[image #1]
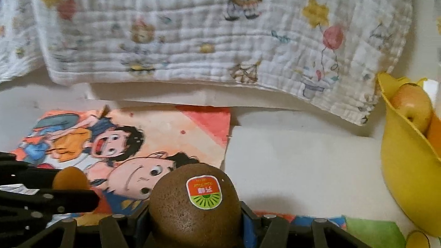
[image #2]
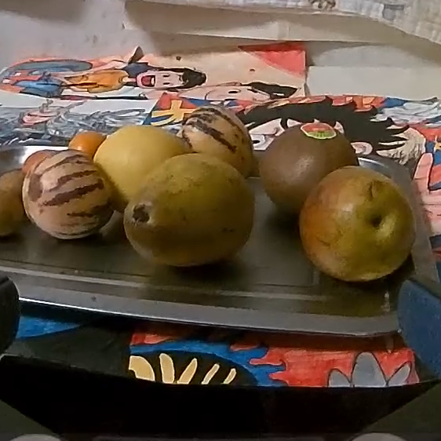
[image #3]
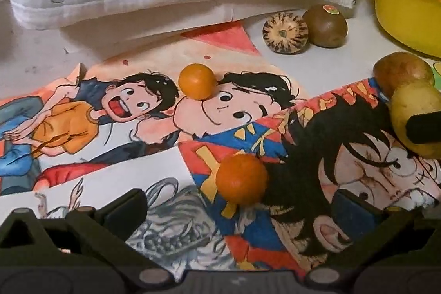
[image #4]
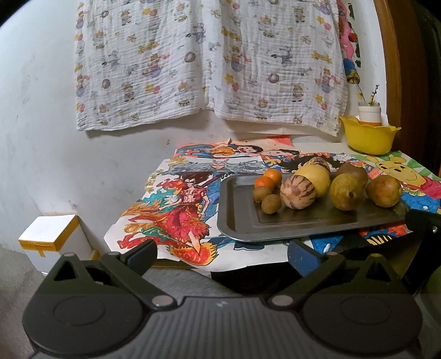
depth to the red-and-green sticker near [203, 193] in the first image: 4 inches
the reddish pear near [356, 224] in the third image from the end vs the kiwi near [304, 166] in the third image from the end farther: The kiwi
